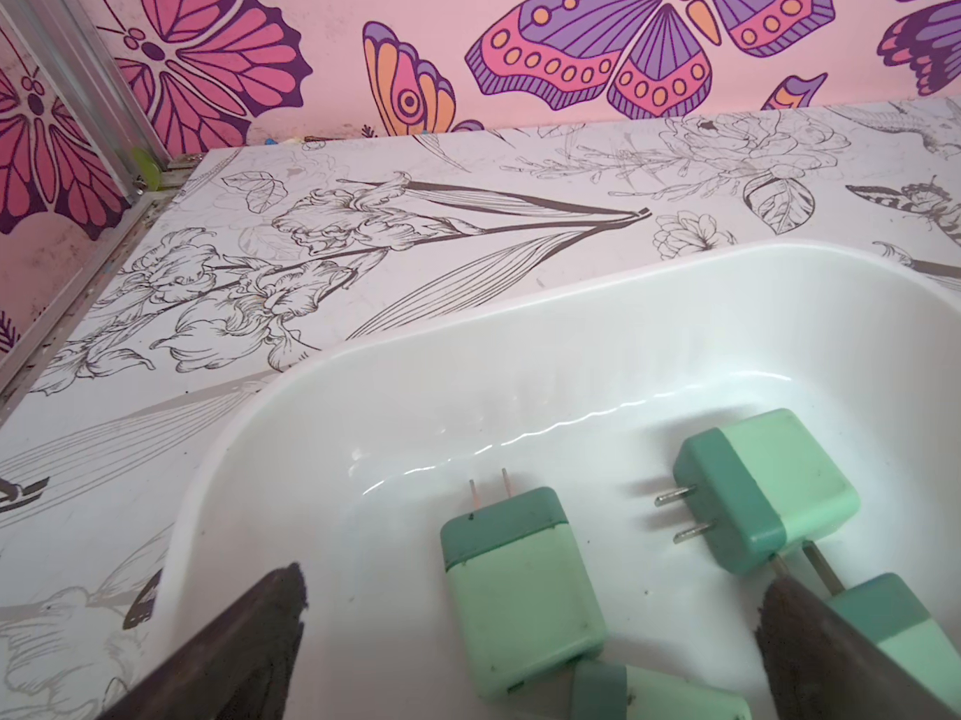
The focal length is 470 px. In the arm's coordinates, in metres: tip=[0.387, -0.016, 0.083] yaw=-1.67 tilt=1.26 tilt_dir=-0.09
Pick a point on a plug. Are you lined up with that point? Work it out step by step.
Plug: pixel (524, 600)
Where the gripper would land if lowered straight down: (539, 664)
Error right in the image ≈ -0.004 m
Error up in the image ≈ 0.015 m
Image right, in the arm's axes = (cos(yaw), sin(yaw)) = (cos(-1.67), sin(-1.67)) = (-0.099, -0.995)
Image up, in the arm's axes = (-sin(yaw), cos(yaw)) = (0.995, -0.099)
Move = error right · image right + error up · image up = -0.004 · (-0.099, -0.995) + 0.015 · (0.995, -0.099) = (0.015, 0.002) m
Goal = tip + move = (0.387, -0.016) + (0.015, 0.002) = (0.402, -0.014) m
Distance to move = √(0.015² + 0.002²) = 0.015 m
Lined up (within 0.02 m)? 0.015 < 0.02, so yes
